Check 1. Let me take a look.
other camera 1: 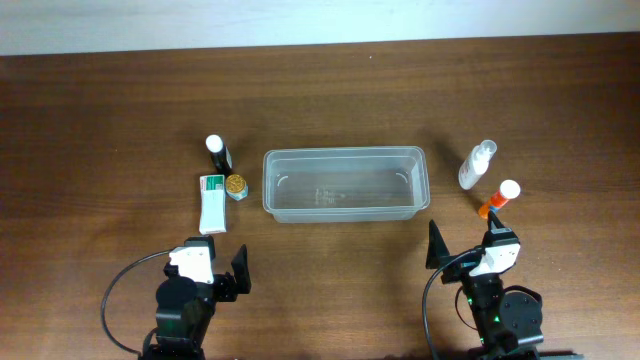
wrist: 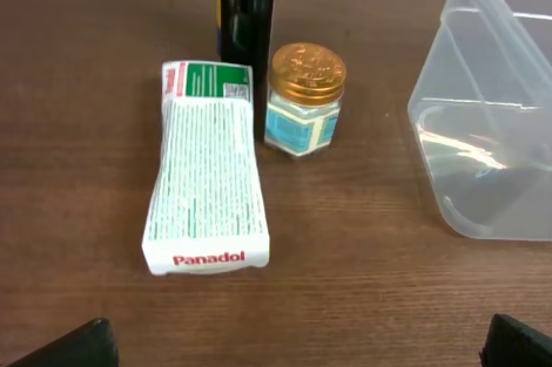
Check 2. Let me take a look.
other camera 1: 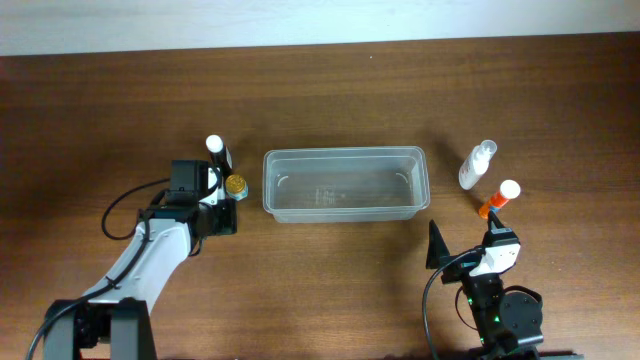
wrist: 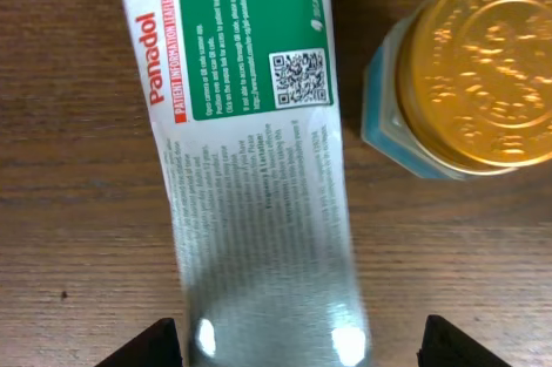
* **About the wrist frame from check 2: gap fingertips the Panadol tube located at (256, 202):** 3.6 cm
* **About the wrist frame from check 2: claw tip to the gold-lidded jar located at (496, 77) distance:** 7.2 cm
